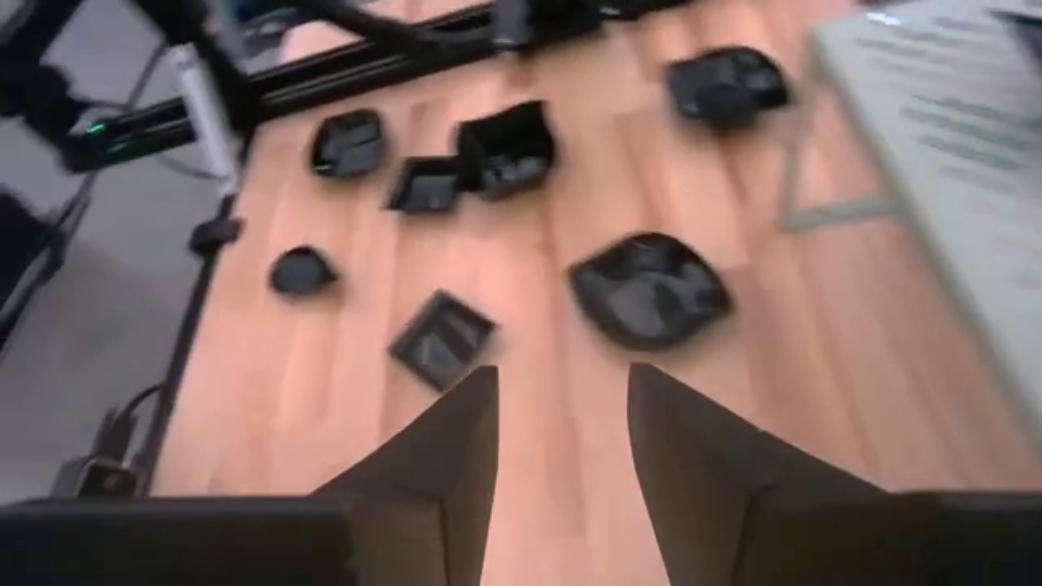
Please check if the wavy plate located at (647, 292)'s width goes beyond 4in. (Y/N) N
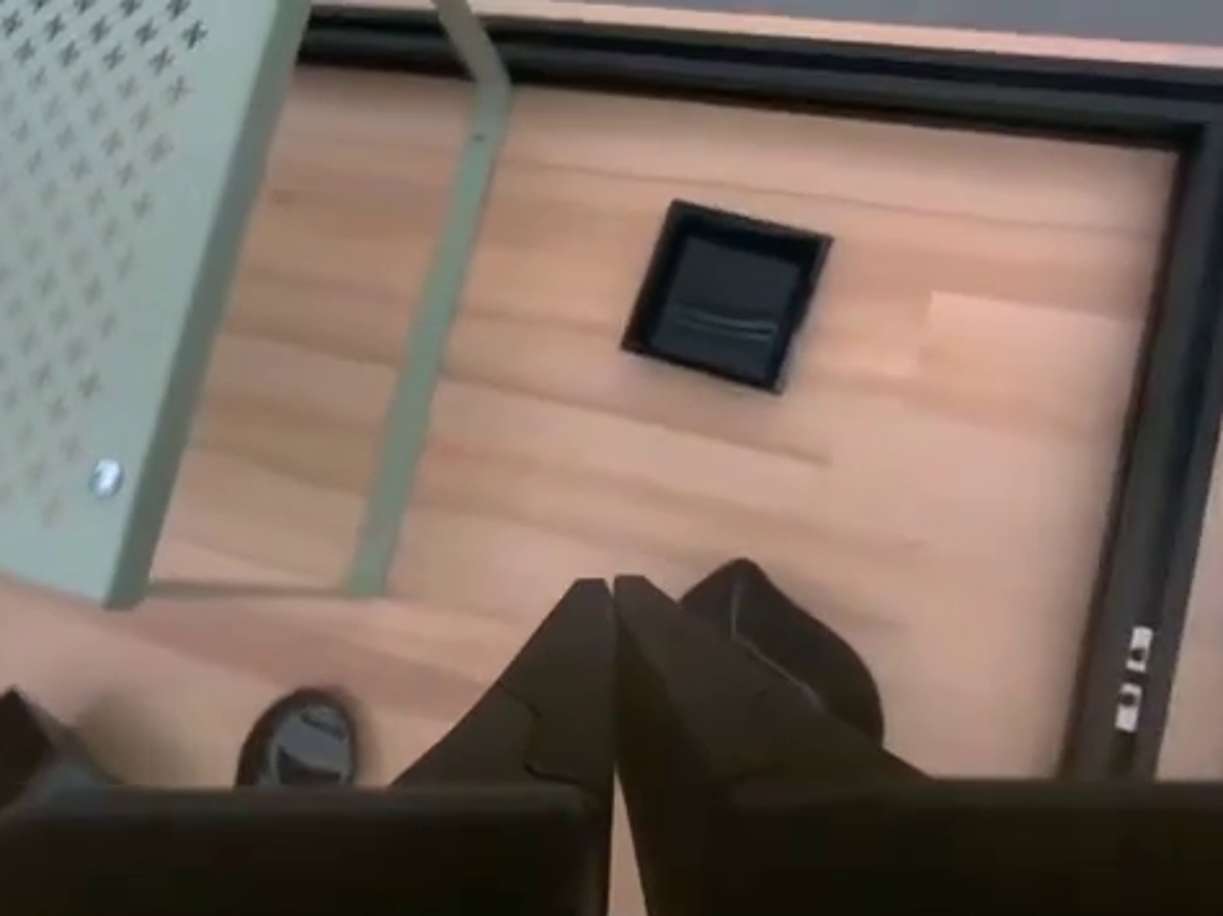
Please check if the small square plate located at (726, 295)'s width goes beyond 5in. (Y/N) N
